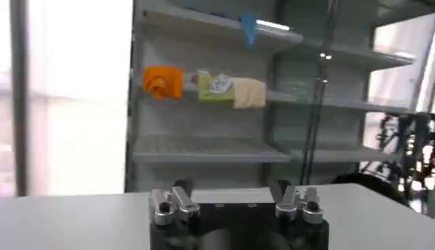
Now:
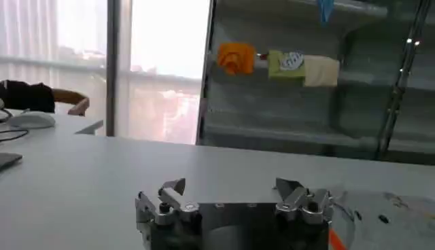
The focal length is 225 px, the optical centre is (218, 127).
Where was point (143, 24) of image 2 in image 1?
[59, 41]
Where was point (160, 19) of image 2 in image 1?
[80, 36]
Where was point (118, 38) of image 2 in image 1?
[27, 56]
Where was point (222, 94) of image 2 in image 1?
[155, 117]
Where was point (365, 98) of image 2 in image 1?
[292, 115]
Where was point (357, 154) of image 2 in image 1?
[289, 168]
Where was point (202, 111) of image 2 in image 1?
[127, 141]
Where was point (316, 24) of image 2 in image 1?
[244, 45]
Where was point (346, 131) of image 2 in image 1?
[278, 146]
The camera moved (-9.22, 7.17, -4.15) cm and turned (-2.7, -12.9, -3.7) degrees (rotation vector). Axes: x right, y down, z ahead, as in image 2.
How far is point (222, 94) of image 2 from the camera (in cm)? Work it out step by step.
In image 1: (155, 117)
Lens distortion: small
Without the rotation = (155, 117) rotated by (2.7, 12.9, 3.7) degrees = (208, 105)
Parallax in x = 208 - 222 = -14 px
Pixels from centre = 208 - 218 = -10 px
Depth = (focal length * move right - pixels from centre * move ahead) / parallax = (225 * (-9.22) - (-10) * (-4.15)) / (-14) = (-2074.5 - 41.5) / (-14) = -2116 / (-14) = 151.1 cm
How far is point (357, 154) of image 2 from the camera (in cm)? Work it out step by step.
In image 1: (289, 168)
Lens distortion: small
Without the rotation = (289, 168) rotated by (2.7, 12.9, 3.7) degrees = (346, 167)
Parallax in y = 167 - 154 = 13 px
Pixels from centre = 167 - 127 = 40 px
Depth = (focal length * move down - pixels from centre * move ahead) / parallax = (225 * 7.17 - 40 * (-4.15)) / 13 = (1613.25 - (-166)) / 13 = 1779.25 / 13 = 136.9 cm
